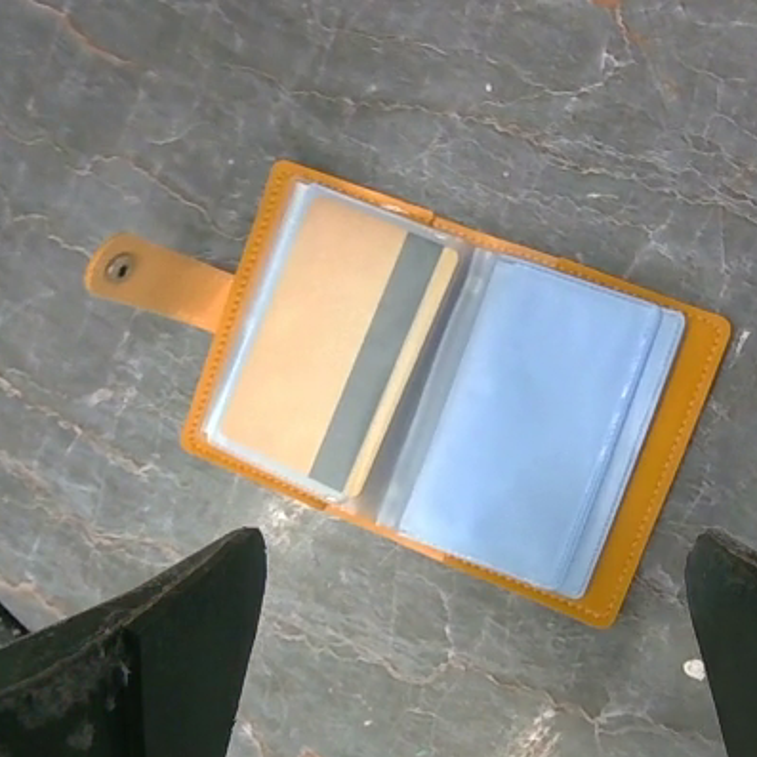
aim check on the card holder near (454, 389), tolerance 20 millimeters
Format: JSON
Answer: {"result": false}
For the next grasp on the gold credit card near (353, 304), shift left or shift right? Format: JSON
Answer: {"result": "left"}
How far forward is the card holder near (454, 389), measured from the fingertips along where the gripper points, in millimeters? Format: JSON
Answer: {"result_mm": 87}
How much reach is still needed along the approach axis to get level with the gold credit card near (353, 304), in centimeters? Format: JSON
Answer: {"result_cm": 11.2}
